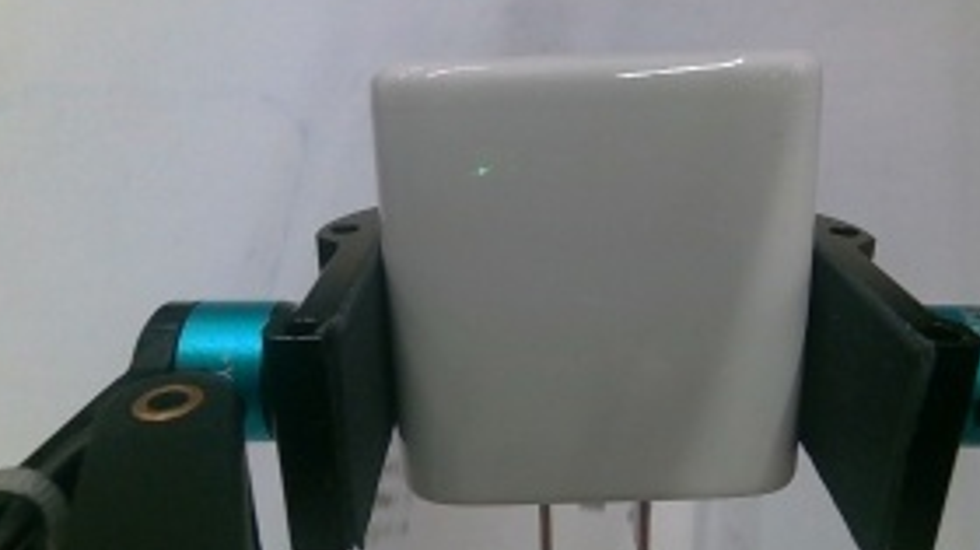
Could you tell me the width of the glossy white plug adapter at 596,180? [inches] Around 1.9 inches across.
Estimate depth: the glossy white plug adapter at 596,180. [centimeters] Depth: 8.3 centimeters.
